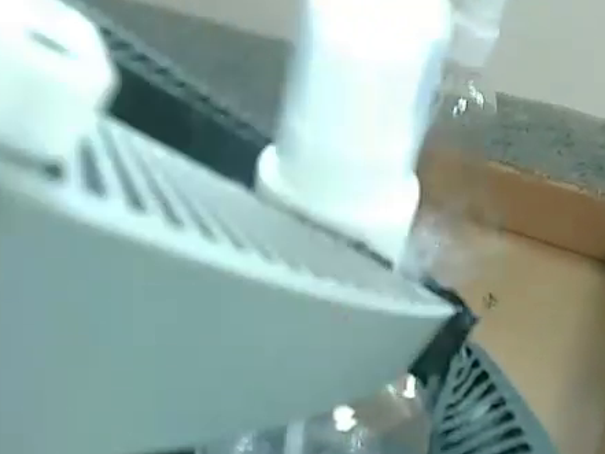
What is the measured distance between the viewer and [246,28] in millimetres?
540

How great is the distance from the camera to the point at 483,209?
335 millimetres

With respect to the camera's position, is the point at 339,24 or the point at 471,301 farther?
the point at 471,301

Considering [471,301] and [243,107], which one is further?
[243,107]

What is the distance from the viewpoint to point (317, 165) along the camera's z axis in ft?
0.291

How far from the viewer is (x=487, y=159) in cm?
32.2

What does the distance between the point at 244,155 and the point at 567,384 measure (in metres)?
0.211

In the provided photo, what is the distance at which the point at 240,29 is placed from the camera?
1.748ft

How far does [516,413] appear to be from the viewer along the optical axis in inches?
3.52

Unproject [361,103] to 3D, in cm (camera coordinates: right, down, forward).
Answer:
(0.8, -1.7, 8.3)

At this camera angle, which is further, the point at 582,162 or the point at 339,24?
the point at 582,162

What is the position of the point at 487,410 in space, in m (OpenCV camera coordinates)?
(0.028, 0.028, 0.092)

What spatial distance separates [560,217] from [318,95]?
0.267 metres

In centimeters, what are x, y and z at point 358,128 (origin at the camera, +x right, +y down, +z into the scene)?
(0.8, -1.4, 8.5)

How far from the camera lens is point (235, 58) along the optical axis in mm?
492

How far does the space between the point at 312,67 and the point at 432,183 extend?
0.271 m

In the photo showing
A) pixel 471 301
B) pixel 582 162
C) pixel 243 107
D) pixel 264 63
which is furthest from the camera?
pixel 264 63

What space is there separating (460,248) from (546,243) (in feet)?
0.156

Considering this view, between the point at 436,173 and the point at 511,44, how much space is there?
162 mm

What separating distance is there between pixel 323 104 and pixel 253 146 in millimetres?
31

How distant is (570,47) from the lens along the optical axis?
0.418 m

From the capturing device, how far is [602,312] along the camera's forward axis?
11.47 inches

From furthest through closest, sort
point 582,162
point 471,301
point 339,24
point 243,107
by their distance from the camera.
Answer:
point 243,107
point 582,162
point 471,301
point 339,24
